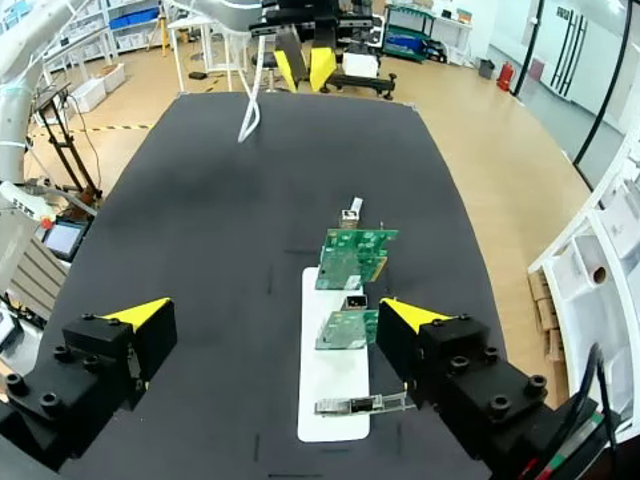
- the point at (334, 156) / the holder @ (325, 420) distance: 45.7 cm
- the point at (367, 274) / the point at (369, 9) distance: 232.5 cm
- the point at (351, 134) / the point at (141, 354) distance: 59.5 cm
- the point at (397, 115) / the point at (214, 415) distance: 73.7 cm
